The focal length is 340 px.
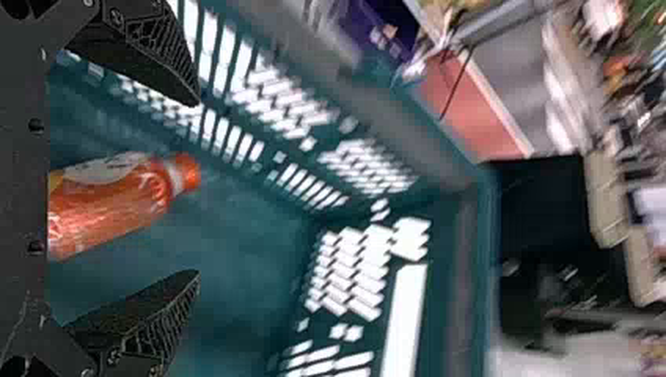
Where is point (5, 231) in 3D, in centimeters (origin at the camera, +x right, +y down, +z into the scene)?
(-7.7, 1.0, 7.9)

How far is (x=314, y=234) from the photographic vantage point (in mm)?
460

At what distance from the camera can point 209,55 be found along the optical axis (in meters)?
0.24

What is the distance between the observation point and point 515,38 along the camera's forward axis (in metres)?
3.88

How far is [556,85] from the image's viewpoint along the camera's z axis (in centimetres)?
437.1

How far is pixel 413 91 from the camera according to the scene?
0.792 feet

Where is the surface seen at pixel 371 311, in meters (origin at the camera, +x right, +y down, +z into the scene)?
(0.038, 0.123, 0.336)

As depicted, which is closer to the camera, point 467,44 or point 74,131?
point 74,131

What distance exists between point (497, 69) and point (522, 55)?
0.86 m

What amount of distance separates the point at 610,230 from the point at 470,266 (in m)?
2.27

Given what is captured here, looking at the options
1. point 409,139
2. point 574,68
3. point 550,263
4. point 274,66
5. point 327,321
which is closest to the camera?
point 274,66

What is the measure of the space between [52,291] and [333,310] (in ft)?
0.84

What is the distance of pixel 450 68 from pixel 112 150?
2.87 meters

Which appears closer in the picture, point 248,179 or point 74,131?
point 74,131

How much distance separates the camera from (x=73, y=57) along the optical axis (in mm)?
284

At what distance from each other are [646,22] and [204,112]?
5744 millimetres

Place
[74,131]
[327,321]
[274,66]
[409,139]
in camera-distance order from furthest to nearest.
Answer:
1. [327,321]
2. [74,131]
3. [409,139]
4. [274,66]

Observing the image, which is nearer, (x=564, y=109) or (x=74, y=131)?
(x=74, y=131)

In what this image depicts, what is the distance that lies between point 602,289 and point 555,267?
11.65 inches

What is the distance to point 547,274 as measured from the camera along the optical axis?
2312mm

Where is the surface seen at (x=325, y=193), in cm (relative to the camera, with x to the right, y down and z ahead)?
(-0.9, 0.8, 40.2)

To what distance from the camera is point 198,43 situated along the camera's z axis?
229 mm

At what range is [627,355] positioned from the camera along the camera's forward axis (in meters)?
3.45
